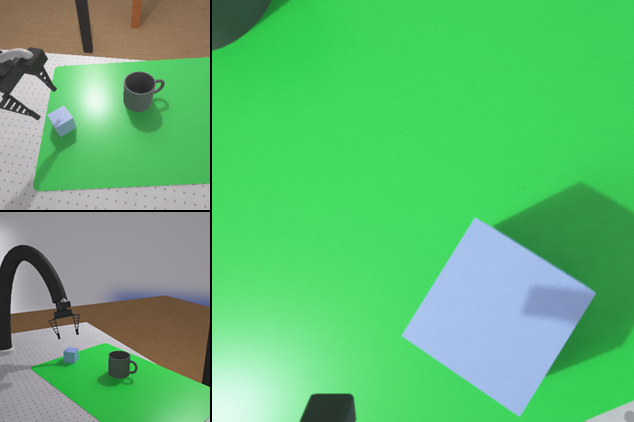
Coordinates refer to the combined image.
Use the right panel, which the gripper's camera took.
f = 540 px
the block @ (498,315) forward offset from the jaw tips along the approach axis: 56 mm
